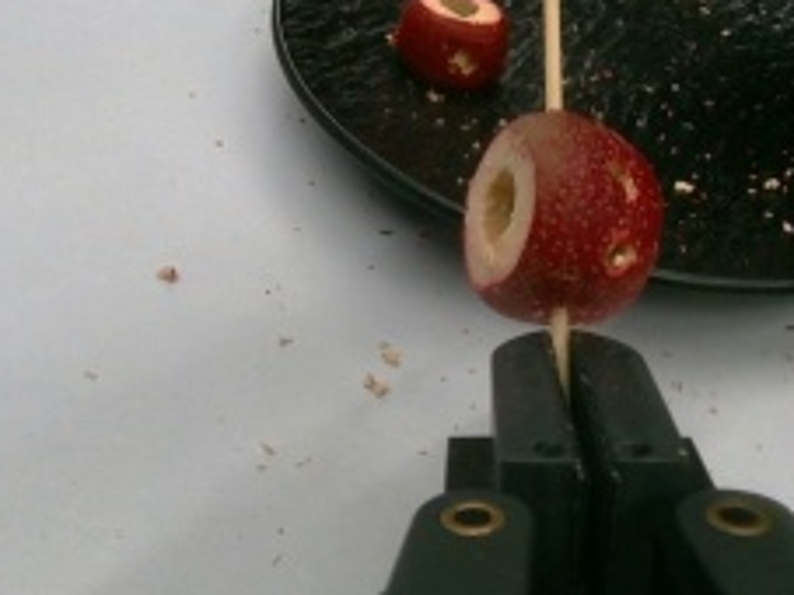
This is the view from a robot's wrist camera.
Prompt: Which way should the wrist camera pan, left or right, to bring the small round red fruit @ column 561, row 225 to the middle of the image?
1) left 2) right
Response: 2) right

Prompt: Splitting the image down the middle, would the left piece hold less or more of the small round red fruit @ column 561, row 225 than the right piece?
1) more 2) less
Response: 2) less

